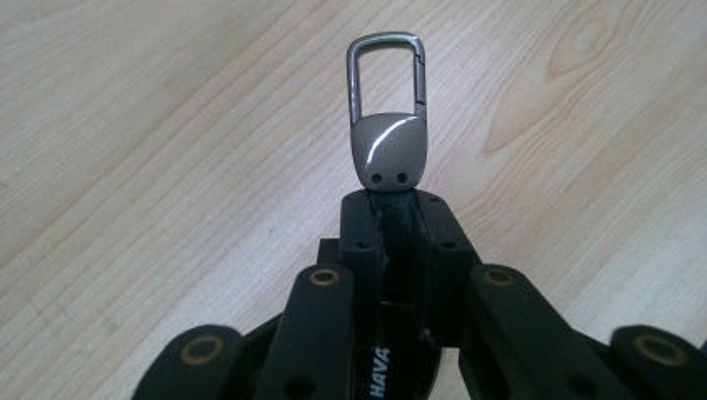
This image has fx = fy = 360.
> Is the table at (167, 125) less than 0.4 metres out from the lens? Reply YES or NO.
YES
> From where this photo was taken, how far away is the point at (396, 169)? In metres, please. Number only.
0.110
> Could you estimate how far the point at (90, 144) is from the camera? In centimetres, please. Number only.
18.6
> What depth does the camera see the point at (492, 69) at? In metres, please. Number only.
0.189
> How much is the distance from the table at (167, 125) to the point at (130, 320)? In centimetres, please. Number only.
9.7
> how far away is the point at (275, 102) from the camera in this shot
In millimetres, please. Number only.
188
